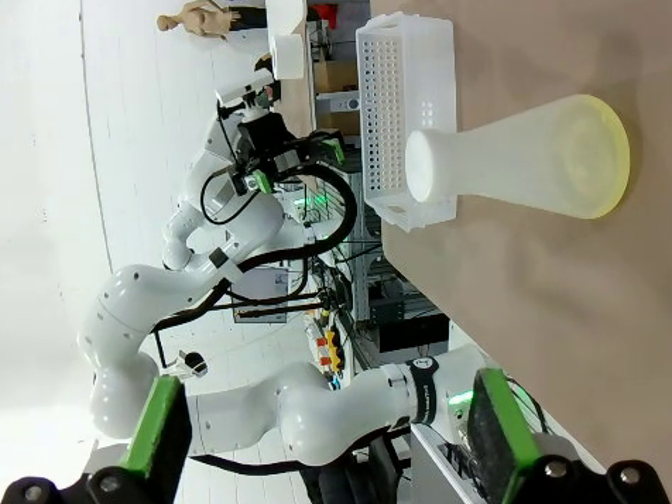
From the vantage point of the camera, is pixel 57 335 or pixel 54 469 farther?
pixel 57 335

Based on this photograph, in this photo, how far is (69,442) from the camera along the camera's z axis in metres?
3.37

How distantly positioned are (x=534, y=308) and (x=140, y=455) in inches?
19.37

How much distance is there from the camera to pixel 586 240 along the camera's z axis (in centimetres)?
42.5

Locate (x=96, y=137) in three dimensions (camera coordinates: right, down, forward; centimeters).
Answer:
(-198.1, -95.3, 385.3)

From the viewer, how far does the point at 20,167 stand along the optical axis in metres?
3.72

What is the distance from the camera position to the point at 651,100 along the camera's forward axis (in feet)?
1.05

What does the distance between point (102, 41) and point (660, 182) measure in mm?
4311

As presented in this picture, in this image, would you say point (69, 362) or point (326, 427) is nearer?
point (326, 427)

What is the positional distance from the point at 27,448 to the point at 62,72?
3058 millimetres

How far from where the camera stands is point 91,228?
13.158 ft

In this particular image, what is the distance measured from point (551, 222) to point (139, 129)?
4.04m

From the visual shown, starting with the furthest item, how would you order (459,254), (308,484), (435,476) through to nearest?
(308,484), (435,476), (459,254)

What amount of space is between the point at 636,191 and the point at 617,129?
5.1cm

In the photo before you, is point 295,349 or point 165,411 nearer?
point 165,411

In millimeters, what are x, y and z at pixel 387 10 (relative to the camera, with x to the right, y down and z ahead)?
(94, -424, 828)

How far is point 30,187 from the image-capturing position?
12.400 feet

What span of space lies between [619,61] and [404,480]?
274.3cm

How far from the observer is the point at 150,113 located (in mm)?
3925

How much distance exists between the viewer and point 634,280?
0.37 m

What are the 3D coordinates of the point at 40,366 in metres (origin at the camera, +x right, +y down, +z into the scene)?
(-2.739, 1.077, 4.122)

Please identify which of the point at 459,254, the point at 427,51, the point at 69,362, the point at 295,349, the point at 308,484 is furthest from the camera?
the point at 69,362

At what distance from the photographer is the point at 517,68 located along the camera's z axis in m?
0.49
